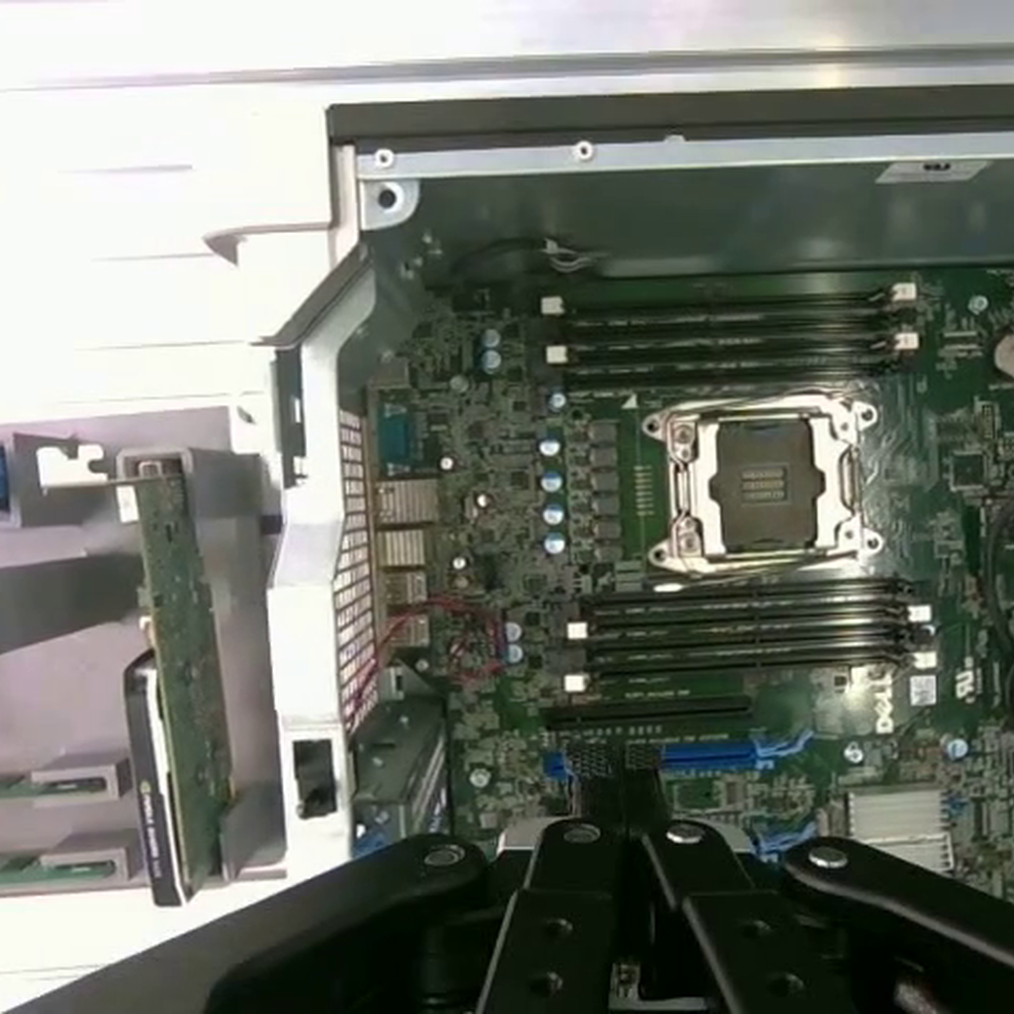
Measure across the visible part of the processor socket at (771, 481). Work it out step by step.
Physical size ≈ 8.3 cm
Edge pixels: (669, 490), (859, 475)
Apparent size = √((859 - 669)² + (490 - 475)²) = 191 px
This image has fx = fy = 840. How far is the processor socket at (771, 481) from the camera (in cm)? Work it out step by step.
Depth = focal length × physical size / apparent size = 840 × 8.3 / 191 = 36.5 cm
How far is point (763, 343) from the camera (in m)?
0.357
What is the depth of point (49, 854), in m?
0.348
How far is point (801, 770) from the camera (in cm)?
36.6
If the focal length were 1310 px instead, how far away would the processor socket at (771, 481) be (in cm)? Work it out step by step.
Depth = focal length × physical size / apparent size = 1310 × 8.3 / 191 = 56.9 cm
